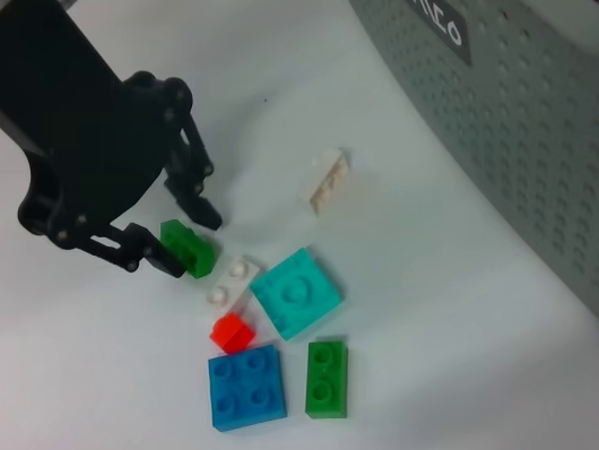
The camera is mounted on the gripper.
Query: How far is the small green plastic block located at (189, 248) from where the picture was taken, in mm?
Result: About 337 mm.
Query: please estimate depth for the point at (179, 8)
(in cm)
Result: Roughly 45.1 cm from the viewpoint.
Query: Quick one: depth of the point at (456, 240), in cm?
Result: It's about 31.2 cm away.
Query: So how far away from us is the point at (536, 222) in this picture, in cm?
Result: Its depth is about 26.1 cm.
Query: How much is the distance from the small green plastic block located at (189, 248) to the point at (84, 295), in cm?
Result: Roughly 6.8 cm.
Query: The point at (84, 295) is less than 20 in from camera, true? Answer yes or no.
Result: yes
